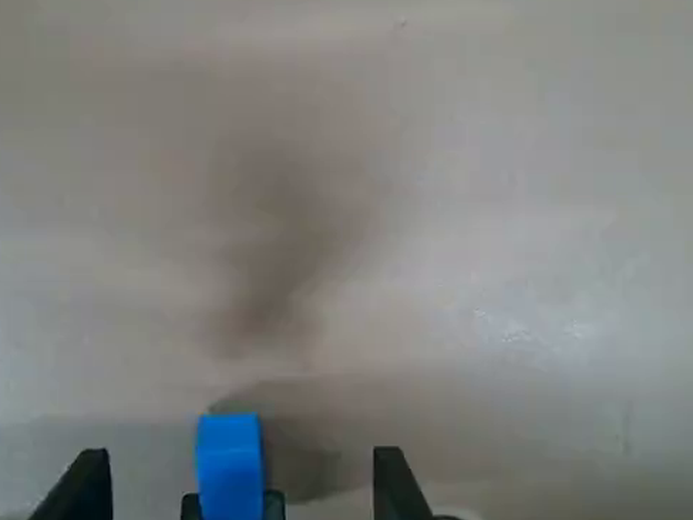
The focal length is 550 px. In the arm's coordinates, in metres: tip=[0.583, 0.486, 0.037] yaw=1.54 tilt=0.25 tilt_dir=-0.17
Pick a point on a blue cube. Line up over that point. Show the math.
Blue cube: pixel (229, 470)
Spot straight below the gripper: (246, 459)
Error right in the picture ≈ -0.004 m
Error up in the picture ≈ 0.000 m
Picture right, in the arm's axes = (cos(yaw), sin(yaw)) = (cos(1.54), sin(1.54)) = (0.031, 1.000)
Picture up, in the arm's axes = (-sin(yaw), cos(yaw)) = (-1.000, 0.031)
Move = error right · picture right + error up · picture up = -0.004 · (0.031, 1.000) + 0.000 · (-1.000, 0.031) = (0.000, -0.004) m
New position = tip + move = (0.583, 0.486) + (0.000, -0.004) = (0.583, 0.482) m
Distance to move = √(0.000² + (-0.004)²) = 0.004 m
Lined up already (within 0.02 m)? 0.004 < 0.02, so yes
